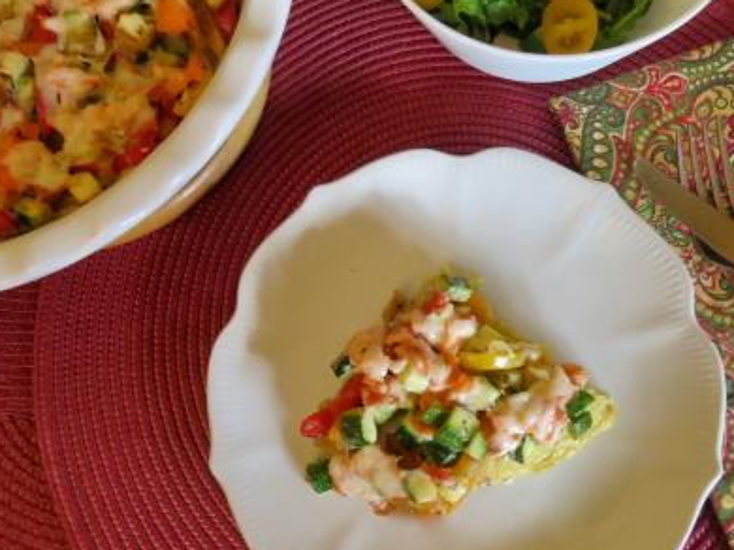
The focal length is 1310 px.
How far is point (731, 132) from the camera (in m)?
0.595
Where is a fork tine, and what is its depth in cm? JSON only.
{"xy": [729, 172], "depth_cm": 58.8}
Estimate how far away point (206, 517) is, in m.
0.560
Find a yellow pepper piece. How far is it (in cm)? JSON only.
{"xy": [569, 25], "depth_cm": 55.7}
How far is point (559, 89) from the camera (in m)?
0.603
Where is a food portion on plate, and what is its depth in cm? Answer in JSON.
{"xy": [445, 404], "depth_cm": 52.7}
